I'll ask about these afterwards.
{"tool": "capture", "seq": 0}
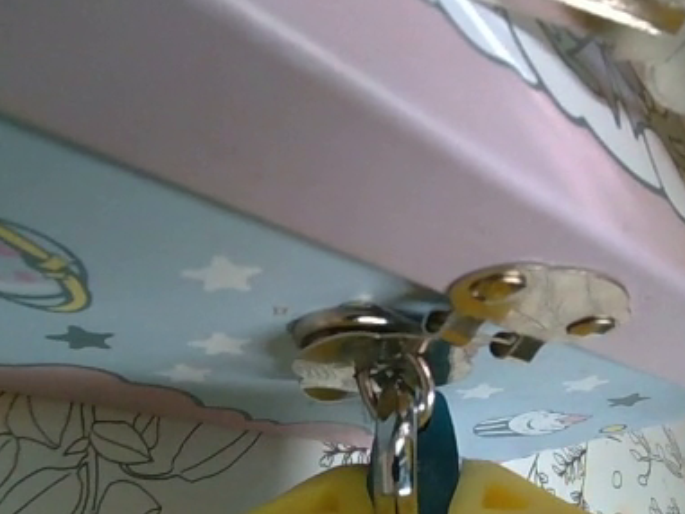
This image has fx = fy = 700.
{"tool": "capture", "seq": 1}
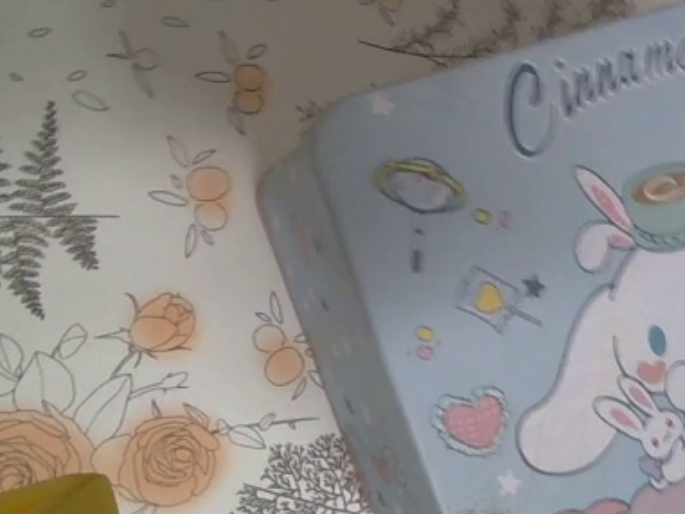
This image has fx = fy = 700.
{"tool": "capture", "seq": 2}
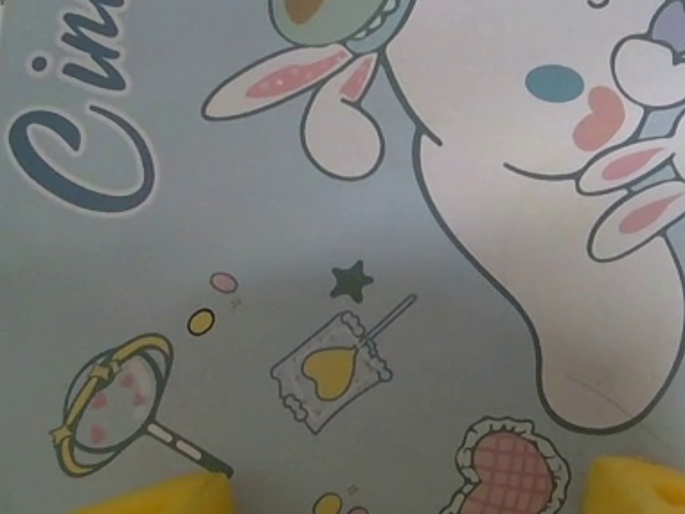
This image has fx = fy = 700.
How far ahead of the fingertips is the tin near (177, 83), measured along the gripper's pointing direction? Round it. Roughly 0.03 m ahead of the tips.
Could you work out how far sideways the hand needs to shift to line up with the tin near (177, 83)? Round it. My estimate is 0.03 m left.
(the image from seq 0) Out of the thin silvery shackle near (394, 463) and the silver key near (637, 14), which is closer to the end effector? The thin silvery shackle — that one's closer.
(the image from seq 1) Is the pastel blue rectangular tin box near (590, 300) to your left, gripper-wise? No.
